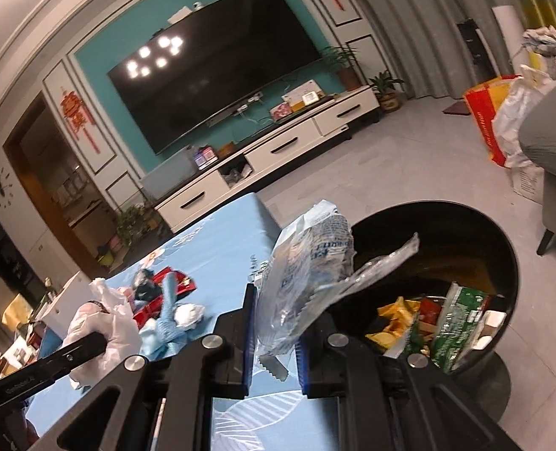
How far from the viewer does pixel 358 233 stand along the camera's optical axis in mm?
306

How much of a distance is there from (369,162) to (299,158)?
68.1 cm

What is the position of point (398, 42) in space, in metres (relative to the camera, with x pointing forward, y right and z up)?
(1.817, 1.138, 1.728)

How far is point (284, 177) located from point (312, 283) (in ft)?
6.480

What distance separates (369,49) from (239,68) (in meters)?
1.269

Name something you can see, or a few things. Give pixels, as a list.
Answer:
- clear wrapper (306, 276)
- black bin (509, 280)

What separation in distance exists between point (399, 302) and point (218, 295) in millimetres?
255

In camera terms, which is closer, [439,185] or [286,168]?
[439,185]

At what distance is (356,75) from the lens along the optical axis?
200.7 centimetres

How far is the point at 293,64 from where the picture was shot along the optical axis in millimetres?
1924

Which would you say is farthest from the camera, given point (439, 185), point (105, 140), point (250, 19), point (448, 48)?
point (105, 140)

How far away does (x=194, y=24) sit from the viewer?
1638 millimetres

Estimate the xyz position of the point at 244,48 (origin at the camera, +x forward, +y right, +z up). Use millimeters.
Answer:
(1805, -278, 1481)

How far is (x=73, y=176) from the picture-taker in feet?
10.884

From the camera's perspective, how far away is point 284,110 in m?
2.092

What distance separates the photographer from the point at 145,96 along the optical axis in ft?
5.980

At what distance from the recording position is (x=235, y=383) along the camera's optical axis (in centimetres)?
6.5
